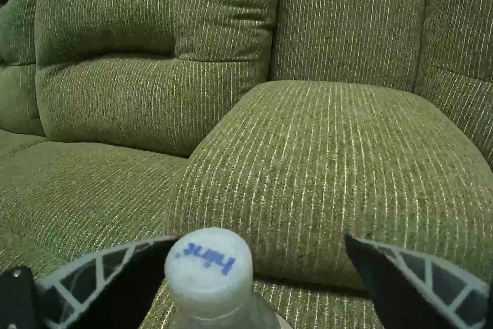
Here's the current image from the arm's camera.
Operator: Edge to edge, how wide is the cap at column 209, row 261? No need to be exact.
Robot: roughly 33mm
